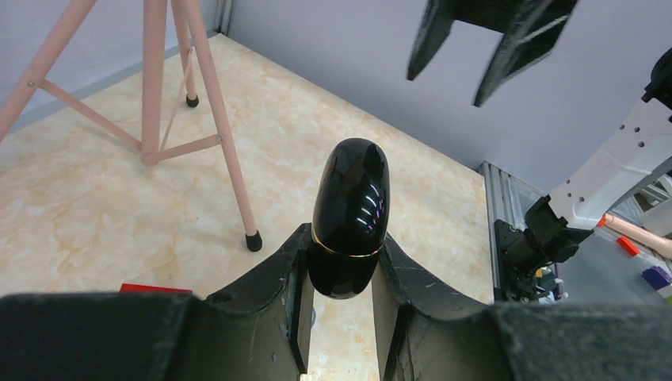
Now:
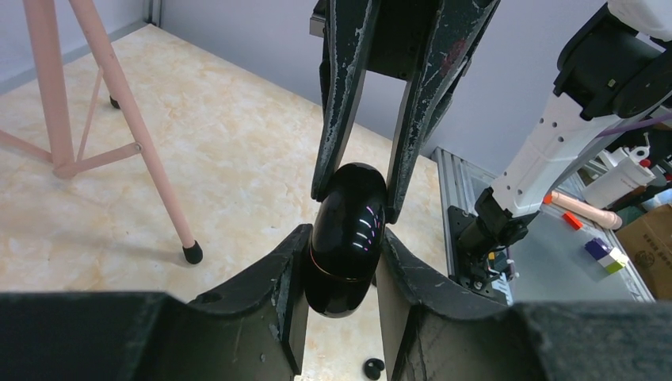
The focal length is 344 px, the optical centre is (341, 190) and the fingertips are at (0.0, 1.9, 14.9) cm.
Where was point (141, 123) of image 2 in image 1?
[223, 116]
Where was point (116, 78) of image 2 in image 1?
[209, 75]
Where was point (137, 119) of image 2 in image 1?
[221, 112]
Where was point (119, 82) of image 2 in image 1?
[210, 77]
